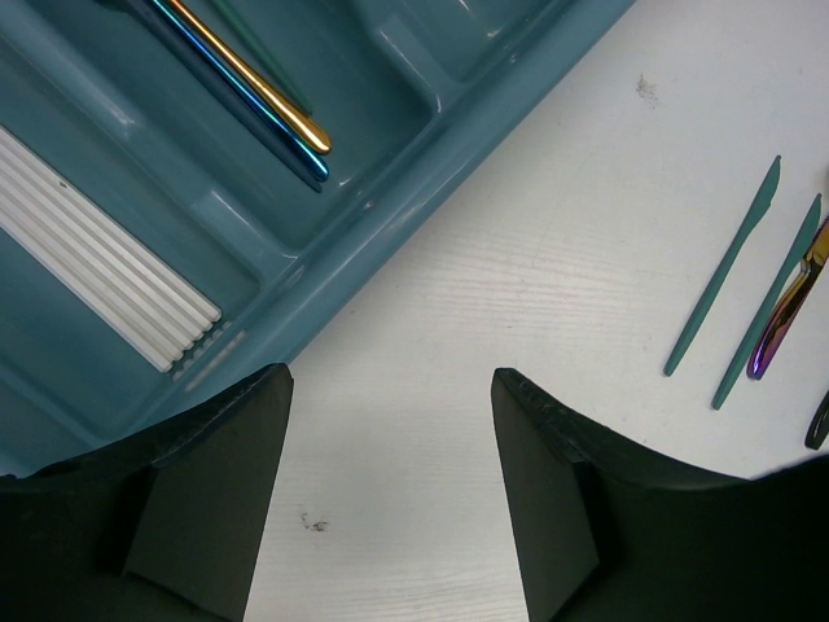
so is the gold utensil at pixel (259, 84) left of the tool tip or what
yes

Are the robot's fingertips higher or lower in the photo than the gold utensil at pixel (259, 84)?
lower

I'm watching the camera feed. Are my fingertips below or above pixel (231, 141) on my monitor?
below

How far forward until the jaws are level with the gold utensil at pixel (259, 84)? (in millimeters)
182 millimeters

